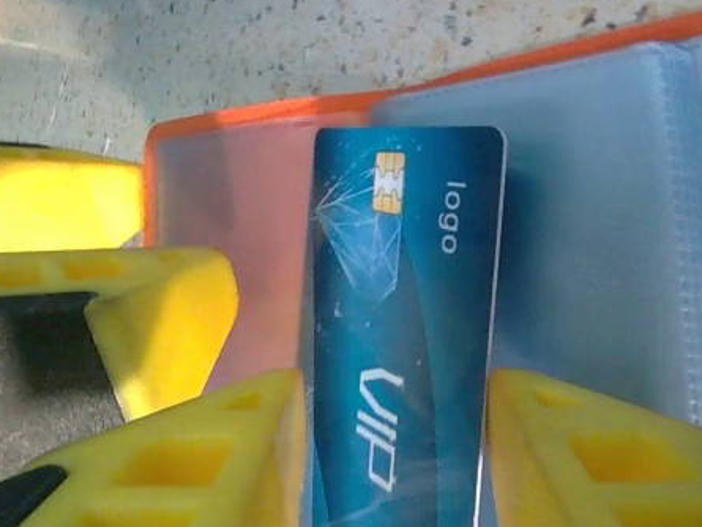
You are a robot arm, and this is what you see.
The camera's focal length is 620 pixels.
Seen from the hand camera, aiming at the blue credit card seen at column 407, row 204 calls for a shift up.
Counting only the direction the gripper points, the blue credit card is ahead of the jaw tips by 2.2 cm.
